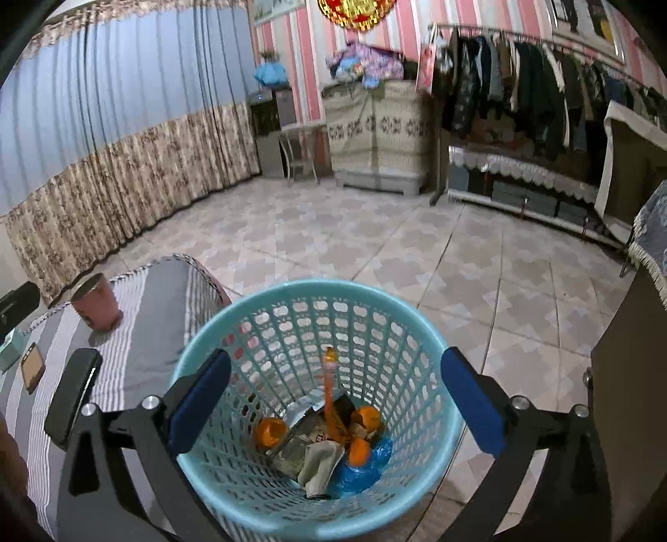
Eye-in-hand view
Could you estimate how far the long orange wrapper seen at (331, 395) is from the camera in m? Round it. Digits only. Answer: 0.3
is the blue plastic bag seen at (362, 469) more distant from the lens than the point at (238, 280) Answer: No
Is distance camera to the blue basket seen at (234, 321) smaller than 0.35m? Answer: Yes
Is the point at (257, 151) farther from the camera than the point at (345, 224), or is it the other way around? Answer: point at (257, 151)
